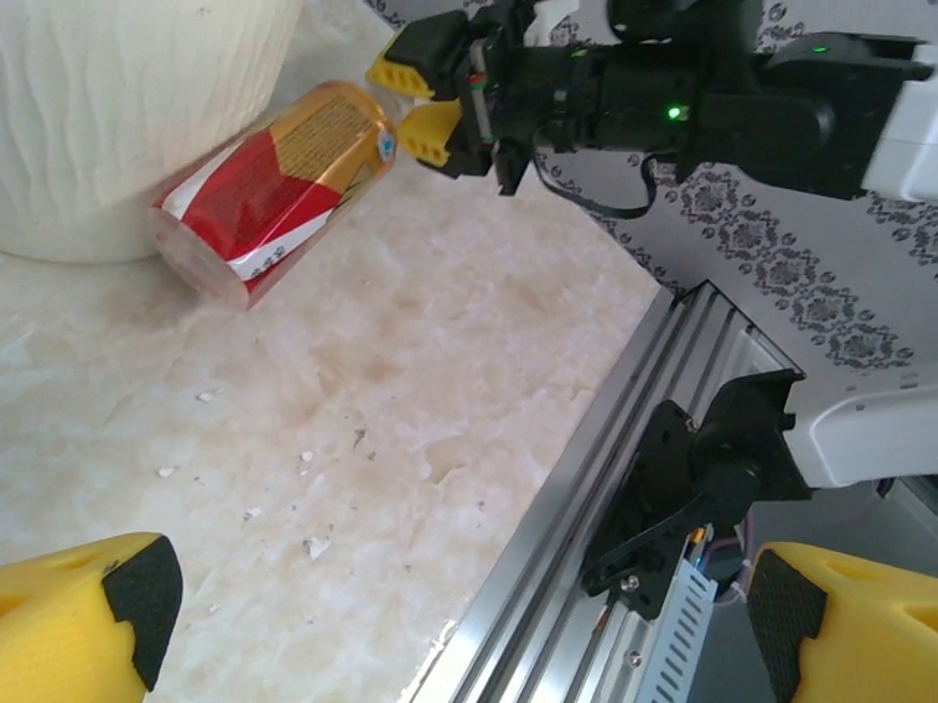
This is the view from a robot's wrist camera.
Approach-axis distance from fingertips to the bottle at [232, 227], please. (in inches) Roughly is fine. It's 9 inches.
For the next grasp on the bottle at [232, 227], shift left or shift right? It's left for the bottle at [232, 227].
